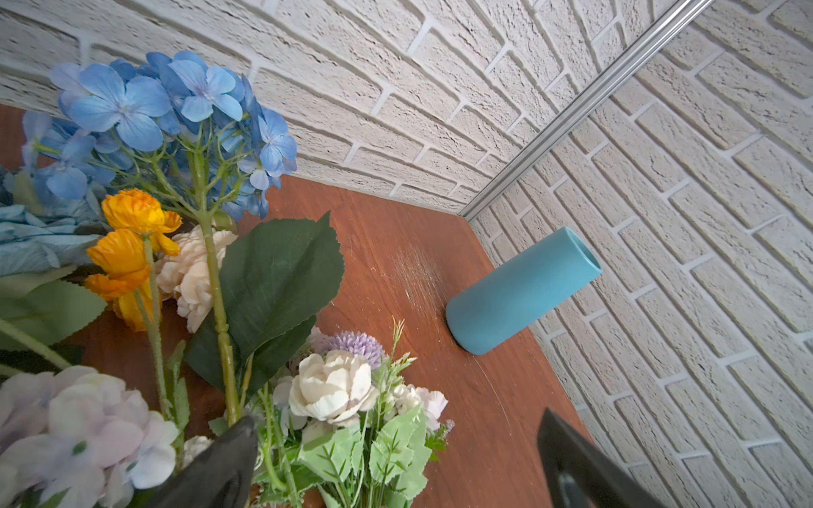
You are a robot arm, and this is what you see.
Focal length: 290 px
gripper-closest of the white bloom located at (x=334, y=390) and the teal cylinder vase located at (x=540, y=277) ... white bloom
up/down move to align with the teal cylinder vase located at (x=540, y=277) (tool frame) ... 93 mm down
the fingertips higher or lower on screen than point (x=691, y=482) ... higher
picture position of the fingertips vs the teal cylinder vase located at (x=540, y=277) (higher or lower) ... lower
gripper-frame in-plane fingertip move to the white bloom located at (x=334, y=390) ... 40 mm left / 64 mm down
